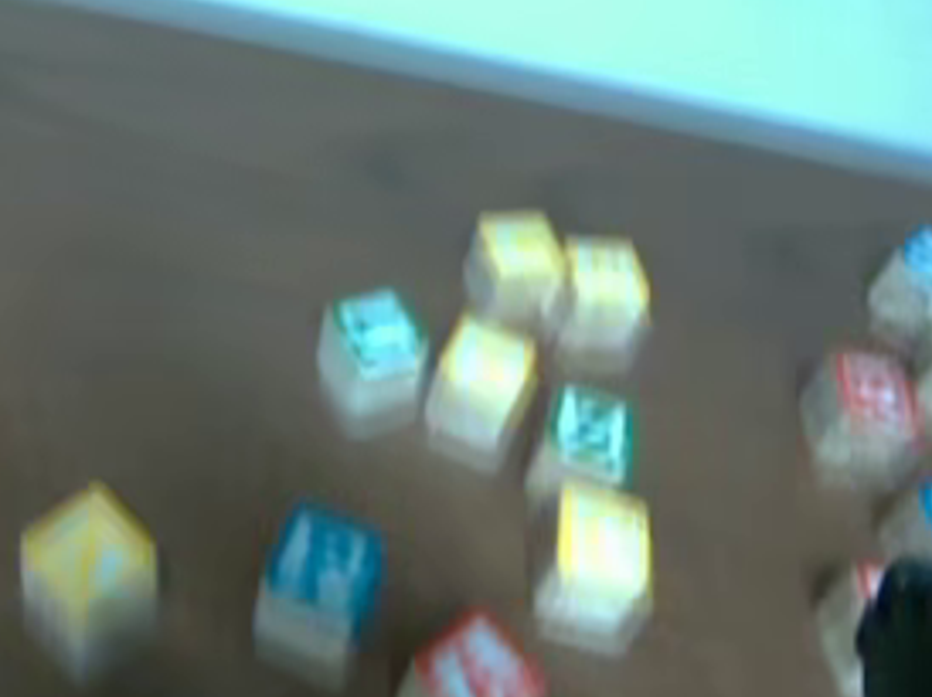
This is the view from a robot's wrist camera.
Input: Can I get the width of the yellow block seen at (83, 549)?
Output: 1.3 in
